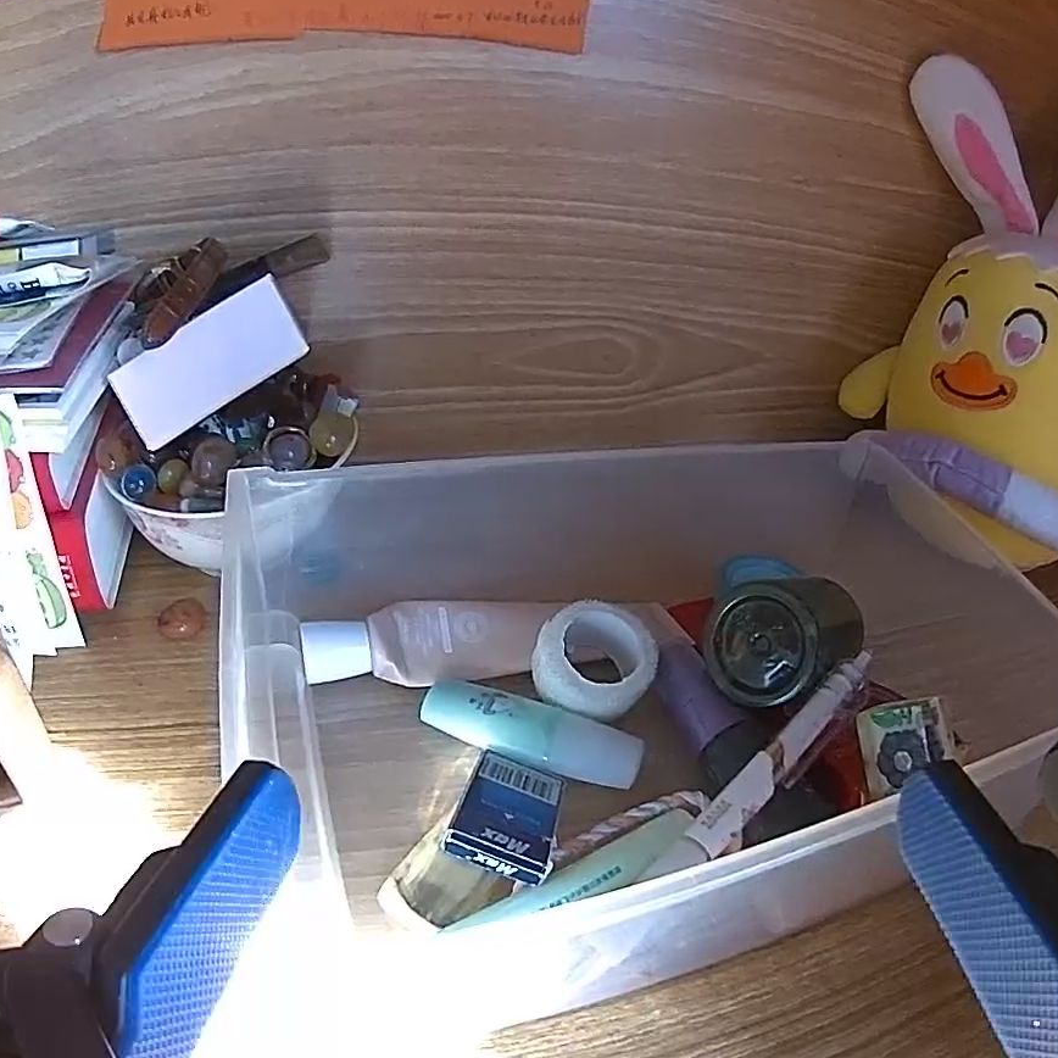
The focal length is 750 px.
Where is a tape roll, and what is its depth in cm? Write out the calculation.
Location: (590, 625)
Edges: (574, 713), (615, 605)
Size in pixels = √((615 - 574)² + (713 - 605)²) = 116 px
Physical size ≈ 3.9 cm
Depth = focal length × physical size / size in pixels = 750 × 3.9 / 116 = 25.2 cm
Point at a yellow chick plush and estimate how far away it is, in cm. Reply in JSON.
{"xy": [1024, 362], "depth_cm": 30.5}
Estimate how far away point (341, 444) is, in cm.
27.8
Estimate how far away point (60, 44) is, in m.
0.188
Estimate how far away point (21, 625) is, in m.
0.212
